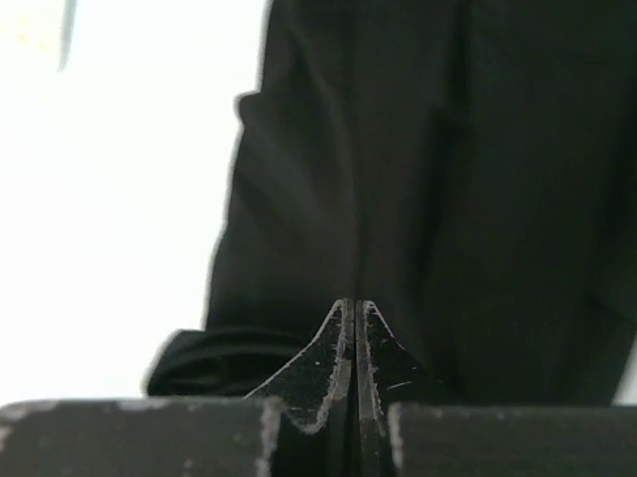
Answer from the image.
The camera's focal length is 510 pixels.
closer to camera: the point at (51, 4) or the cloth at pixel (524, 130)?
Closer: the cloth at pixel (524, 130)
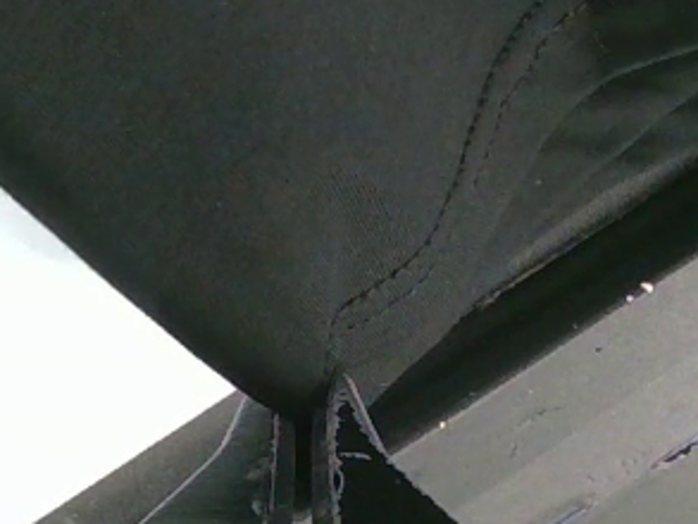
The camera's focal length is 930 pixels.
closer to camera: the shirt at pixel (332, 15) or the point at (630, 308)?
Closer: the shirt at pixel (332, 15)
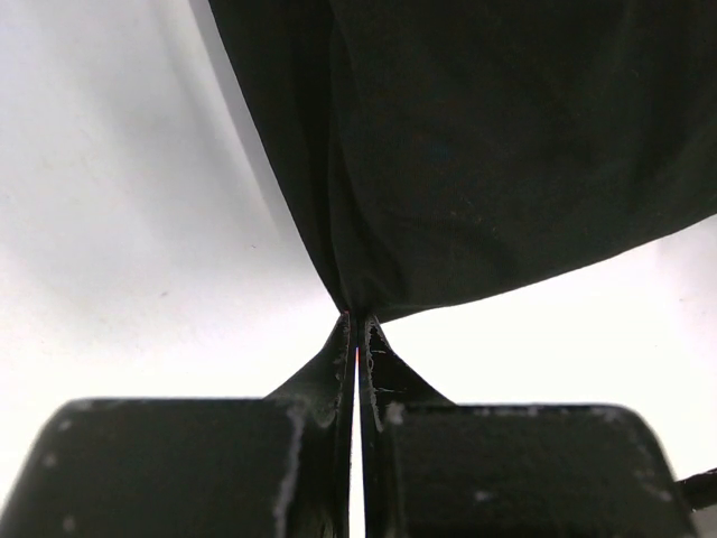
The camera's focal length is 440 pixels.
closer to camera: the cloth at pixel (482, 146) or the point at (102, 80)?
Closer: the point at (102, 80)
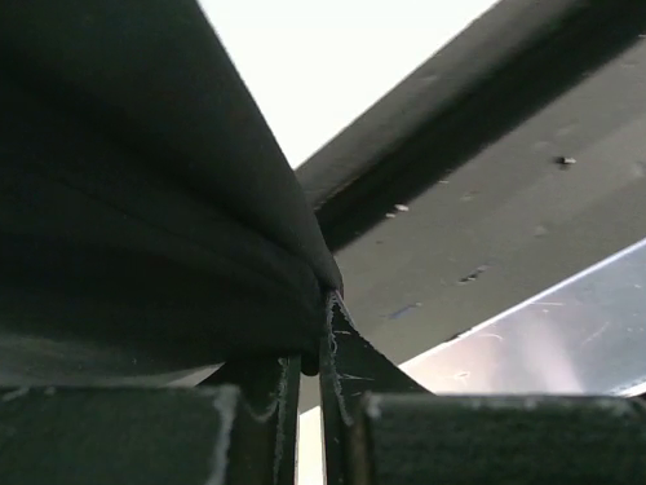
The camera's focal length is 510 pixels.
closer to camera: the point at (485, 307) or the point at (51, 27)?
Closer: the point at (51, 27)
